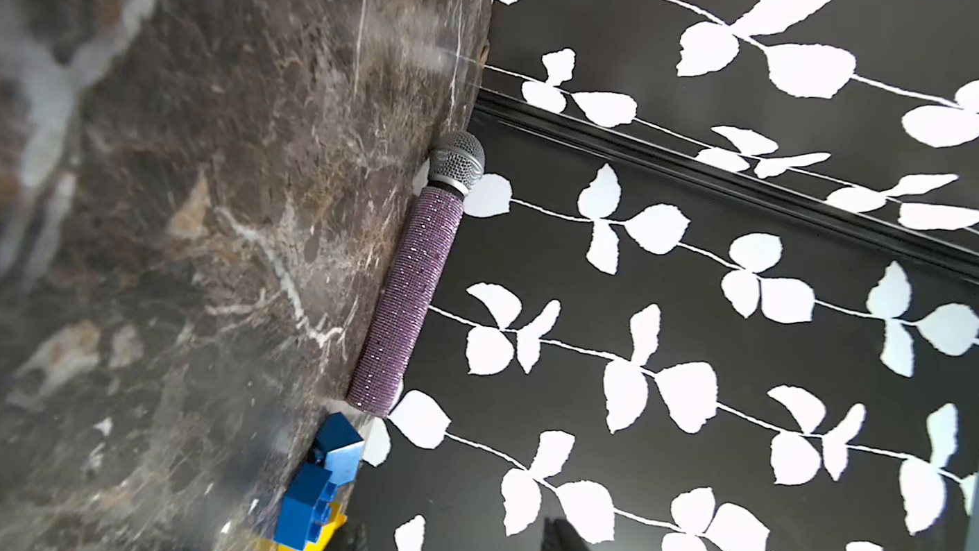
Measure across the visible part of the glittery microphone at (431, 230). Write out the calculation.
True size ≈ 23.4 cm
Edge pixels: (367, 411), (467, 133)
Size in the image = √((467 − 367)² + (411 − 133)²) = 295 px
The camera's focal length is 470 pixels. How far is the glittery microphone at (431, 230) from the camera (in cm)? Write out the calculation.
Depth = focal length × true size ÷ size in the image = 470 × 23.4 ÷ 295 = 37.3 cm
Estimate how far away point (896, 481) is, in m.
0.74
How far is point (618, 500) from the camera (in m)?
0.74
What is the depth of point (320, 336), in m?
0.24
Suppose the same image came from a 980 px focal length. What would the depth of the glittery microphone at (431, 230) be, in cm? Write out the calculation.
Depth = focal length × true size ÷ size in the image = 980 × 23.4 ÷ 295 = 77.7 cm
